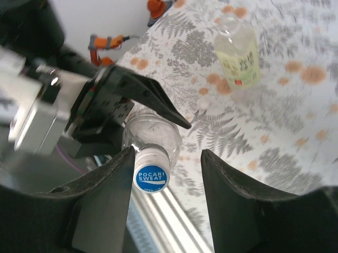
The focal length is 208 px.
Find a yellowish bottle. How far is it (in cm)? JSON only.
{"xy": [239, 59], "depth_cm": 31.6}
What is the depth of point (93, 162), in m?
0.594
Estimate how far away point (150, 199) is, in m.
0.476
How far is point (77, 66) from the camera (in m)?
0.226
